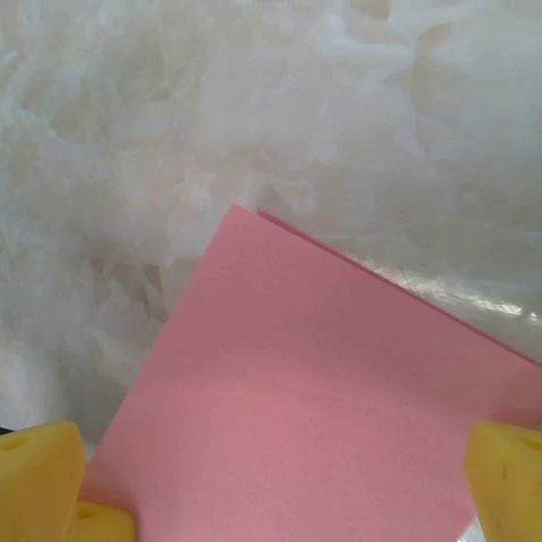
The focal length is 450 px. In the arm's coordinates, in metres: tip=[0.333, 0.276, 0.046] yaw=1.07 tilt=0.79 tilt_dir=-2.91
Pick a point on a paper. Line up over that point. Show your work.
Paper: at (303, 403)
Going straight down, the gripper lands at: (340, 417)
Gap right in the picture ≈ -0.011 m
Gap up in the picture ≈ 0.003 m
Picture right, in the arm's axes = (cos(yaw), sin(yaw)) = (cos(1.07), sin(1.07)) = (0.480, 0.877)
Picture up, in the arm's axes = (-sin(yaw), cos(yaw)) = (-0.877, 0.480)
Move = gap right * picture right + gap up * picture up = -0.011 * (0.480, 0.877) + 0.003 * (-0.877, 0.480) = (-0.008, -0.008) m
Goal = tip + move = (0.333, 0.276) + (-0.008, -0.008) = (0.325, 0.268) m
Length of the move = sqrt((-0.008)^2 + (-0.008)^2) = 0.011 m
Lined up already (within 0.02 m)? 0.011 < 0.02, so yes
